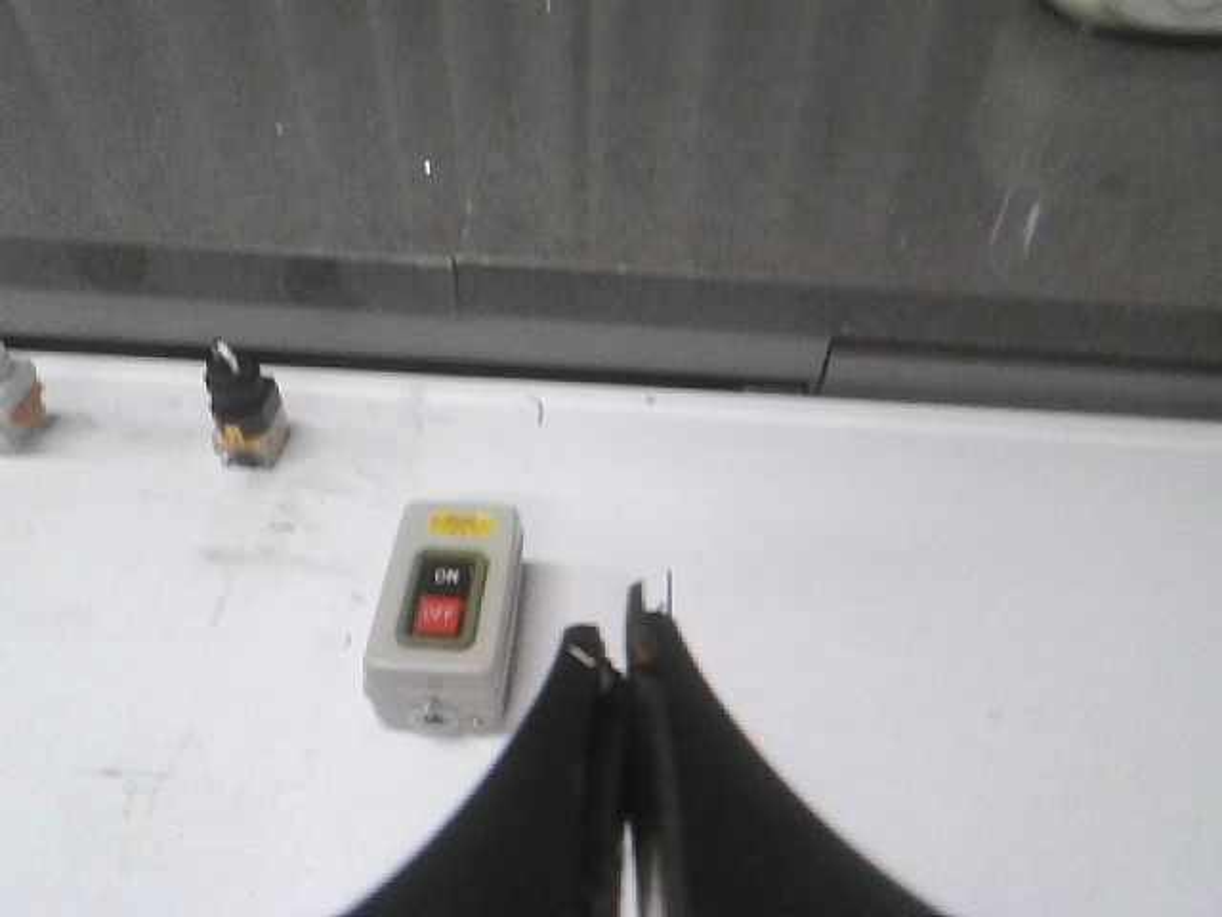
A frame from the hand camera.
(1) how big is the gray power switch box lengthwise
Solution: 102 mm
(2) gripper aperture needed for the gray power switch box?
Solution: 60 mm
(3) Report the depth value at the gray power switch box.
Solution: 389 mm
